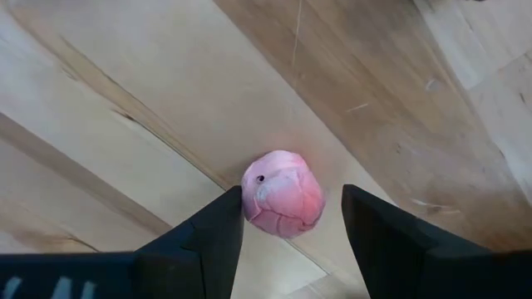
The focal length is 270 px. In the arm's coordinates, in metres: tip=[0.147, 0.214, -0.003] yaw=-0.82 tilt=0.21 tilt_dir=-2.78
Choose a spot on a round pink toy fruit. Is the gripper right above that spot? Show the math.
Round pink toy fruit: at (283, 203)
Spot straight below the gripper: (297, 195)
Gap right in the image ≈ -0.005 m
Gap up in the image ≈ 0.009 m (measured in the arm's xy plane; from this camera angle, the point appears below the landing spot)
Image right, in the arm's axes = (cos(yaw), sin(yaw)) = (cos(-0.82), sin(-0.82)) = (0.682, -0.731)
Image up, in the arm's axes = (-sin(yaw), cos(yaw)) = (0.731, 0.682)
Move = gap right × image right + gap up × image up = -0.005 × (0.682, -0.731) + 0.009 × (0.731, 0.682) = (0.003, 0.010) m
New position = tip + move = (0.147, 0.214) + (0.003, 0.010) = (0.150, 0.224) m
Distance to move = √(0.003² + 0.010²) = 0.010 m
Lined up (within 0.02 m)? 0.010 < 0.02, so yes
